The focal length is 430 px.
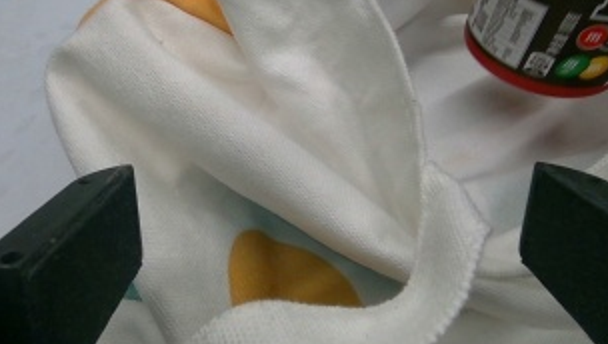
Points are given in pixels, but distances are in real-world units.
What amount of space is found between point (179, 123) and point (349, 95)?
0.170ft

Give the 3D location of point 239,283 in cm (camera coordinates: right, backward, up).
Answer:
(-1.9, -12.3, -3.1)

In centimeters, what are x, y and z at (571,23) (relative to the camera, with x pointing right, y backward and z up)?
(8.7, -14.3, 4.9)

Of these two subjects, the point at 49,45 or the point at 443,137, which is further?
the point at 49,45

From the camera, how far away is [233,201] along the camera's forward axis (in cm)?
14.1

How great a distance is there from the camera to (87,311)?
0.074m

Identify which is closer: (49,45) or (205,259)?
(205,259)

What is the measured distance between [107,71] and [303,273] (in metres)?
0.090

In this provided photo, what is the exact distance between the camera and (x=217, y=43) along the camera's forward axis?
0.143m

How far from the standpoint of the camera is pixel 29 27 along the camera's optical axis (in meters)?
0.280

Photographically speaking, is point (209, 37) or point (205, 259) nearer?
point (205, 259)

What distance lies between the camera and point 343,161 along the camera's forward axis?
0.129m

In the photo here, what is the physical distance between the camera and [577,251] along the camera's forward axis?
0.077m

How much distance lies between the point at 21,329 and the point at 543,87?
17.1cm

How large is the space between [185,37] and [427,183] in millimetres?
90

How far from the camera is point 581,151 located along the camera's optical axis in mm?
198

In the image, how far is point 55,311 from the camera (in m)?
0.065

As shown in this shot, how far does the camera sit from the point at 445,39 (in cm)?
24.2

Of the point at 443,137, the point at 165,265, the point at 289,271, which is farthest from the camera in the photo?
the point at 443,137

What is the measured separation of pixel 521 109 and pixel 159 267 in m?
0.189

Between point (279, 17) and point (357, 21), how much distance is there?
0.024 meters

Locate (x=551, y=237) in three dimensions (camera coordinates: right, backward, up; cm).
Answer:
(4.5, -8.2, -1.2)

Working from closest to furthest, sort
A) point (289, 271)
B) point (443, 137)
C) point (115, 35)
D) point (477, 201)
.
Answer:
point (115, 35)
point (289, 271)
point (477, 201)
point (443, 137)
